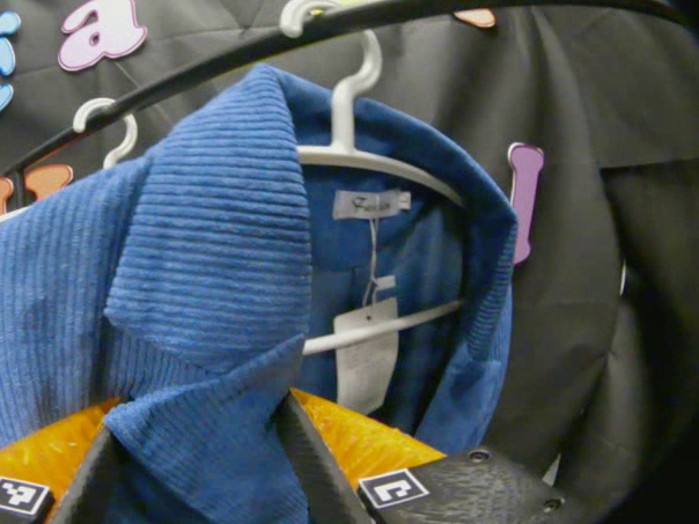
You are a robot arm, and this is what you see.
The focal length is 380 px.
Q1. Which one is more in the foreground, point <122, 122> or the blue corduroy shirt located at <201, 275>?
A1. the blue corduroy shirt located at <201, 275>

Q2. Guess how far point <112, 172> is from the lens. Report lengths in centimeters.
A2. approx. 9.1cm

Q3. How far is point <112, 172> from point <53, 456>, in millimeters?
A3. approx. 97mm

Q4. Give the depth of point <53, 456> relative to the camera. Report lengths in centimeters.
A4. approx. 6.0cm

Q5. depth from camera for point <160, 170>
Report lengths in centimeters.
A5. approx. 9.1cm

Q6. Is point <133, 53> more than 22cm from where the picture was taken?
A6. yes

